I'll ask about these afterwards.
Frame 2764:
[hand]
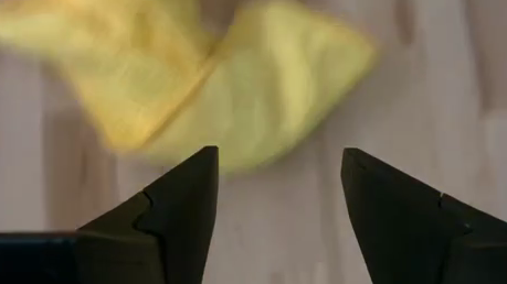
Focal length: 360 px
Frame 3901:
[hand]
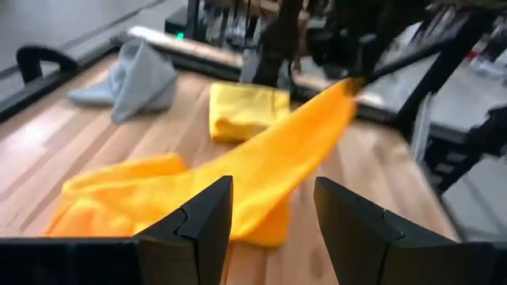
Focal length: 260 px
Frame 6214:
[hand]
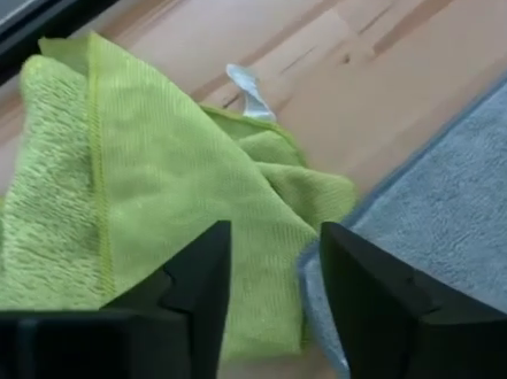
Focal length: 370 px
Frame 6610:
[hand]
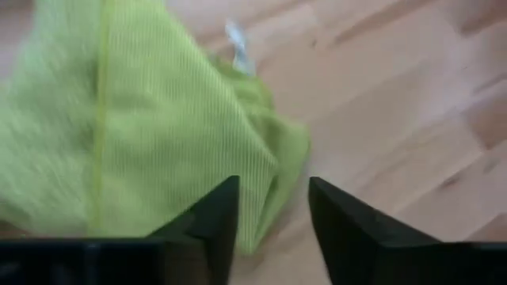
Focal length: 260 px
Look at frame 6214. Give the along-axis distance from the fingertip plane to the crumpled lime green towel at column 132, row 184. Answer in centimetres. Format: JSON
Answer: {"estimate_cm": 7.5}
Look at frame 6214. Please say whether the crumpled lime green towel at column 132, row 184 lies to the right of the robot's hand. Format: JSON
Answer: {"estimate": false}
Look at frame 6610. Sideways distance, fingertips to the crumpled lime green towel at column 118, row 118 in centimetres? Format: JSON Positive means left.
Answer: {"left_cm": 8.8}
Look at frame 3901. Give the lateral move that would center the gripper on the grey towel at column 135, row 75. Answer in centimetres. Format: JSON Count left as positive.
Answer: {"left_cm": 21.9}
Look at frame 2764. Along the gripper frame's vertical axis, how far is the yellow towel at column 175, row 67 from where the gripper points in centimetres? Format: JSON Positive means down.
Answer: {"down_cm": -0.4}
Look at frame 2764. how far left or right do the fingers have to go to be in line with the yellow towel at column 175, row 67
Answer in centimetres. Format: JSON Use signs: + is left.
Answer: {"left_cm": 5.6}
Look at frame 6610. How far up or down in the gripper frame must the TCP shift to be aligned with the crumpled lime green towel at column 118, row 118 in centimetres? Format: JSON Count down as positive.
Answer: {"down_cm": -2.0}
